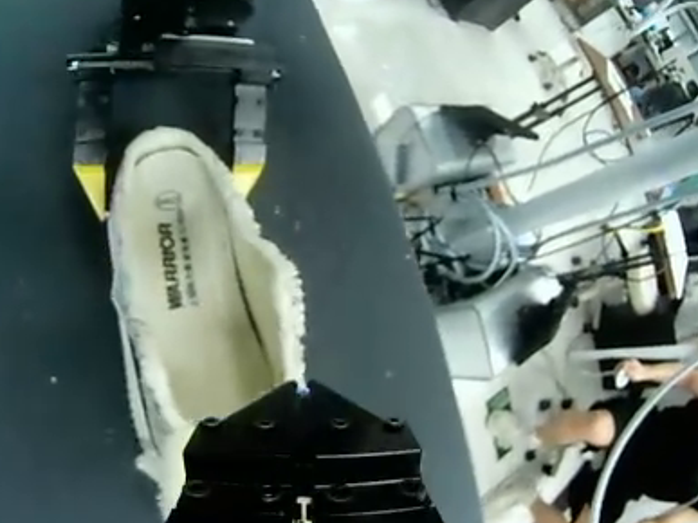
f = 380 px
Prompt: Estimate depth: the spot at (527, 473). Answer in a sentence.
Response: The spot at (527, 473) lies at roughly 56.4 inches from the camera.

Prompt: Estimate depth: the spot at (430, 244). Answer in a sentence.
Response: The spot at (430, 244) lies at roughly 44.8 inches from the camera.

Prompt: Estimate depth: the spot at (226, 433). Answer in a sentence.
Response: The spot at (226, 433) lies at roughly 3.0 inches from the camera.

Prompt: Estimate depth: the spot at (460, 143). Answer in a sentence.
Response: The spot at (460, 143) lies at roughly 41.4 inches from the camera.

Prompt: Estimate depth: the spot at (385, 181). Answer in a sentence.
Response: The spot at (385, 181) lies at roughly 13.4 inches from the camera.

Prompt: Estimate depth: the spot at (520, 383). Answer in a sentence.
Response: The spot at (520, 383) lies at roughly 59.2 inches from the camera.

